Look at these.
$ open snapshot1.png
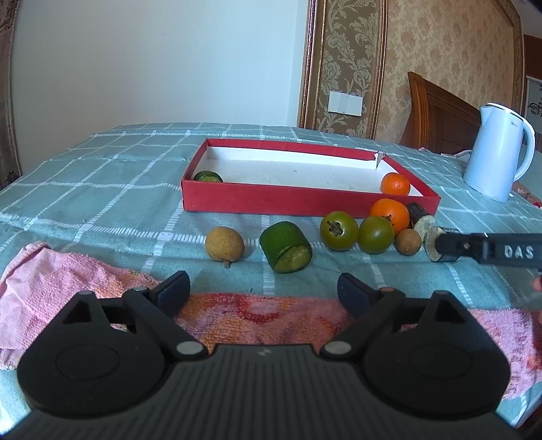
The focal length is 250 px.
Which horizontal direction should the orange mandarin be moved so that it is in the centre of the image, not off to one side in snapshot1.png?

left

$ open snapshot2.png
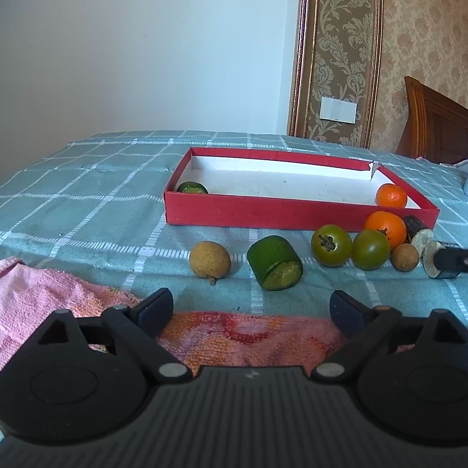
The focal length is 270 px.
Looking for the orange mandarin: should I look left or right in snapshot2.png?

right

